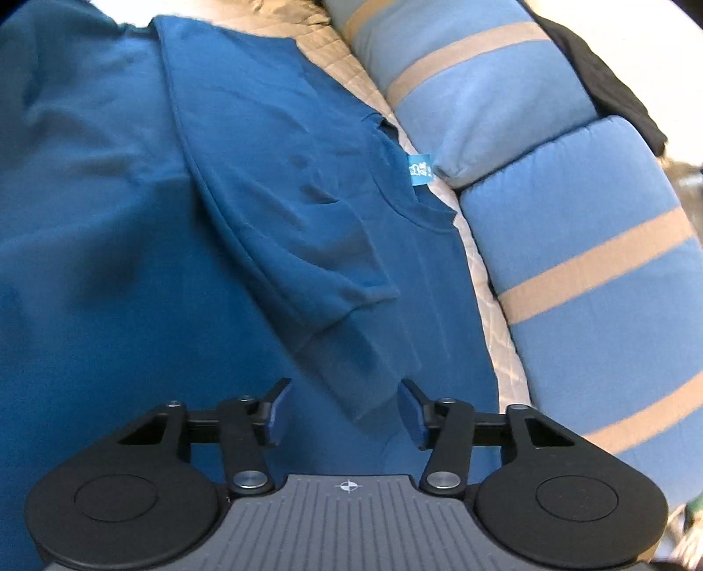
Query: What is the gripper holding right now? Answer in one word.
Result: Nothing
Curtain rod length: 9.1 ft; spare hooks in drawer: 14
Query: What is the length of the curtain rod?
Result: 9.1 ft
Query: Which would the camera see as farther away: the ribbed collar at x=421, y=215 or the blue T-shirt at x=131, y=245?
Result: the ribbed collar
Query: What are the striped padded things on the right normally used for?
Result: Leaning or resting on
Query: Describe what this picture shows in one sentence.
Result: An open black and grey gripper is above a dark blue garment spread out beside lighter blue cushions with tan stripes.
